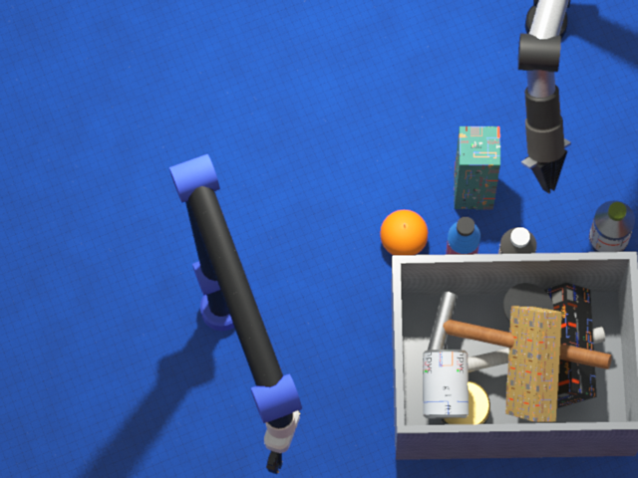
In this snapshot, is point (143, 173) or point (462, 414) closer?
point (462, 414)

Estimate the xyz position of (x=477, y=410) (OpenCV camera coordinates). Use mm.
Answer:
(263, 286, 3496)

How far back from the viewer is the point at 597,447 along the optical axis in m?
3.450

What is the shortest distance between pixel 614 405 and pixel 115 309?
0.865m

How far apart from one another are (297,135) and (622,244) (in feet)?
1.977

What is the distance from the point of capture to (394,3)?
3.804 meters

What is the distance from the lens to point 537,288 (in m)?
3.505

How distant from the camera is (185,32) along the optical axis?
12.439 ft

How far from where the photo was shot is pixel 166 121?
3.730m

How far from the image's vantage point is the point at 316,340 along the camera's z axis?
3584mm

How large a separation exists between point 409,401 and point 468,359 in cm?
12.8

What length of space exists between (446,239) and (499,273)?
17.1cm

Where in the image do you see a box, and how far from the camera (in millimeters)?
[477, 167], 3484 millimeters

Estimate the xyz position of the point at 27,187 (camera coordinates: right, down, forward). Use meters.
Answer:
(-0.512, -0.090, 3.691)

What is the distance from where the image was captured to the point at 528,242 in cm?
351.5

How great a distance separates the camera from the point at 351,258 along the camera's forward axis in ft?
11.924

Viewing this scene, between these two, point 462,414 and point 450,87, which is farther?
point 450,87

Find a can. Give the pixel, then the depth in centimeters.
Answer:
(445, 383), 339.7 centimeters
